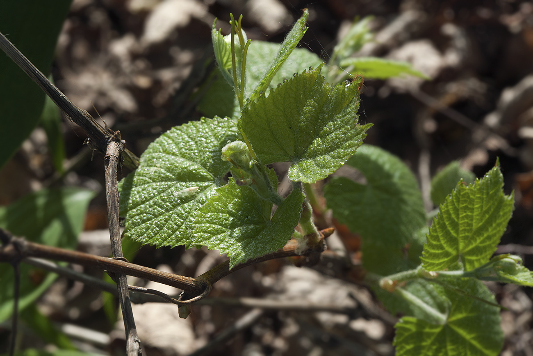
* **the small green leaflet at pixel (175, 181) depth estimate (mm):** 141
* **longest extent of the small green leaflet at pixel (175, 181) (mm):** 43
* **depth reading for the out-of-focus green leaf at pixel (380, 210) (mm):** 204
